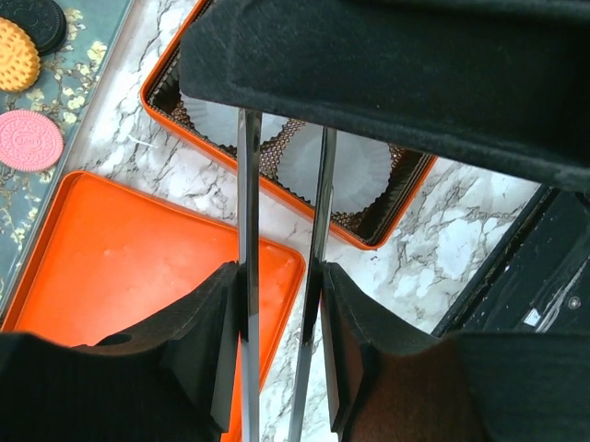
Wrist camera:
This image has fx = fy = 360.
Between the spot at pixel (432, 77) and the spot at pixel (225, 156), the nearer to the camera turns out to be the spot at pixel (432, 77).
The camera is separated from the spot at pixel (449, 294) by 33.0 centimeters.
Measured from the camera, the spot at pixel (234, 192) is 30.3 centimeters away.
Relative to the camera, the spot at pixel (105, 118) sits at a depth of 28.8 centimeters.
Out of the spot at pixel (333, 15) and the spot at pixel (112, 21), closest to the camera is the spot at pixel (333, 15).
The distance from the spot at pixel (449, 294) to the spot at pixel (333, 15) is 31.2 centimeters.
